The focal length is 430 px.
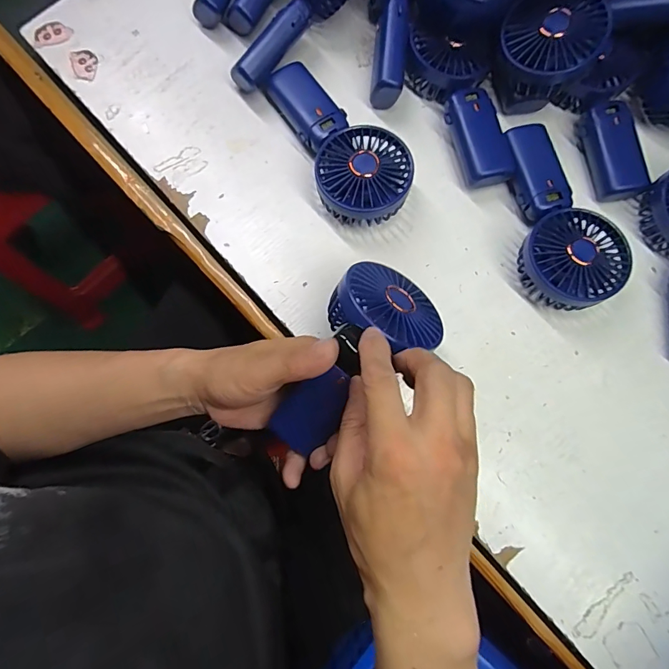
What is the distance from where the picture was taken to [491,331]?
0.40 metres

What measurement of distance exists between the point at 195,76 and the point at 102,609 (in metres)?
0.47

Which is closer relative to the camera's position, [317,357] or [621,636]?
[317,357]

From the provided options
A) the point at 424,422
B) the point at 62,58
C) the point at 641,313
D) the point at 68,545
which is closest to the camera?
the point at 424,422

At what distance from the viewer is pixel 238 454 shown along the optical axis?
53.3cm

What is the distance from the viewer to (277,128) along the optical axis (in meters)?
0.43

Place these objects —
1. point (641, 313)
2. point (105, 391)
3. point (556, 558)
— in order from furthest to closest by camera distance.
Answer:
point (641, 313) → point (556, 558) → point (105, 391)

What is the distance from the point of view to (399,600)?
21.8 cm

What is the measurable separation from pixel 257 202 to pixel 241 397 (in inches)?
8.57

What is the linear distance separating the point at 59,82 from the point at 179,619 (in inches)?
20.11

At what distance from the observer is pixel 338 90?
434mm

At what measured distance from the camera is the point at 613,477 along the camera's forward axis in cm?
37.4

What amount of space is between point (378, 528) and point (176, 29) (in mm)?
515

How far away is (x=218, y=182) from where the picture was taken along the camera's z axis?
0.42 metres

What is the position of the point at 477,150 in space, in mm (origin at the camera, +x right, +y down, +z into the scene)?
(132, -171, 396)

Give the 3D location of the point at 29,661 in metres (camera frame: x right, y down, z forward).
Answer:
(-0.147, 0.157, 0.206)

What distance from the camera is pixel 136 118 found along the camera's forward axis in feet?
1.42

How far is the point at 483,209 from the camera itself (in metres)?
0.42

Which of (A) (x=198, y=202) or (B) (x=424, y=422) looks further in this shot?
(A) (x=198, y=202)

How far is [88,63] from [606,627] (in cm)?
71.6

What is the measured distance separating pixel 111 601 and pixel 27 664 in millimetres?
61

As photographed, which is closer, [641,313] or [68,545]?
[68,545]

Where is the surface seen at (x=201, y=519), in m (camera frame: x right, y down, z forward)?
(-0.117, 0.163, 0.377)
